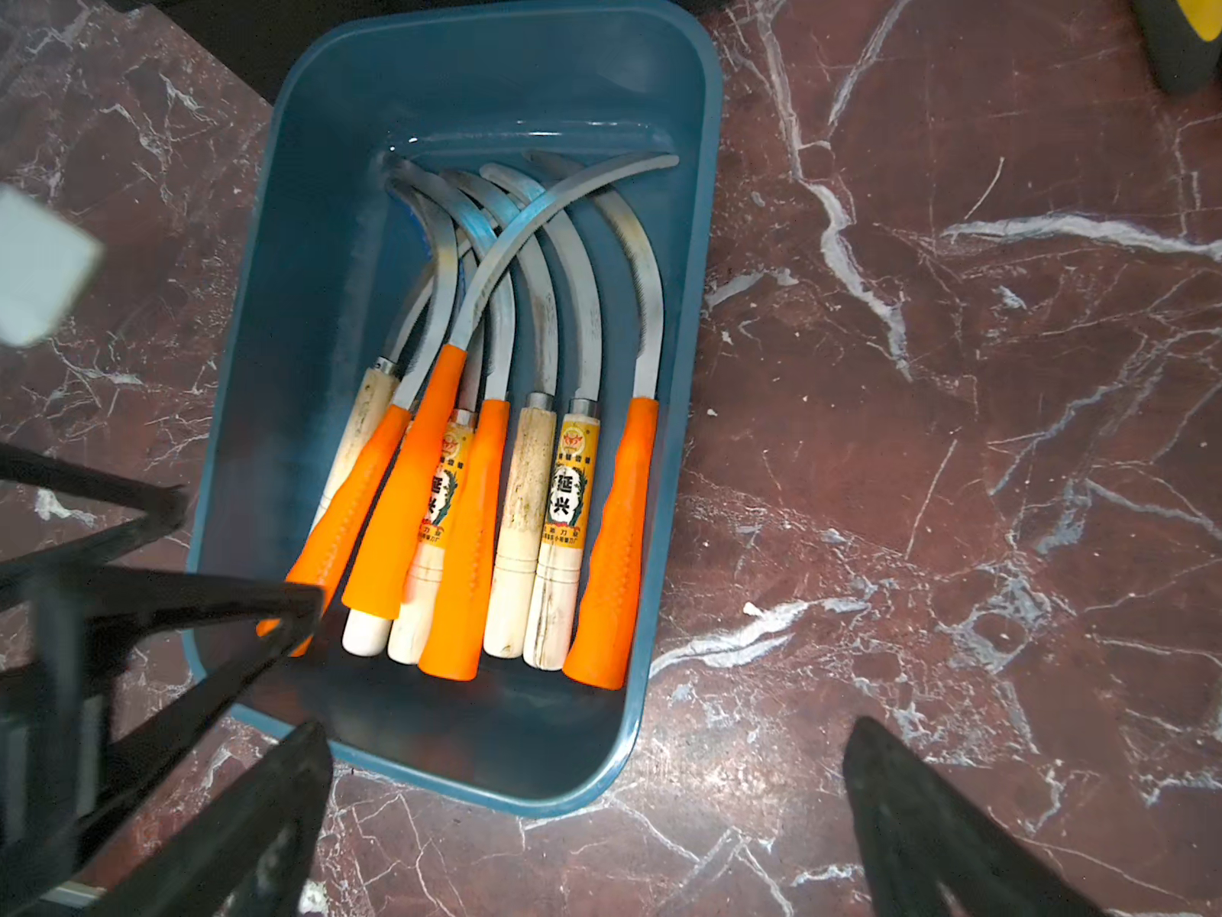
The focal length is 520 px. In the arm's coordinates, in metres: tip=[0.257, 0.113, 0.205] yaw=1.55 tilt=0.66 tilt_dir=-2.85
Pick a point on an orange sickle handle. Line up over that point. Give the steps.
Orange sickle handle: at (599, 654)
Going straight down, the gripper lands at: (655, 633)
Offset right in the image ≈ -0.035 m
Offset up in the image ≈ -0.019 m
Image right, in the arm's axes = (cos(yaw), sin(yaw)) = (cos(1.55), sin(1.55)) = (0.021, 1.000)
Image up, in the arm's axes = (-sin(yaw), cos(yaw)) = (-1.000, 0.021)
Move = offset right × image right + offset up × image up = -0.035 × (0.021, 1.000) + (-0.019) × (-1.000, 0.021) = (0.018, -0.035) m
New position = tip + move = (0.257, 0.113) + (0.018, -0.035) = (0.275, 0.078) m
Distance to move = √(0.018² + (-0.035)²) = 0.039 m
Lined up before the move (within 0.02 m)? 0.039 ≥ 0.02, so no
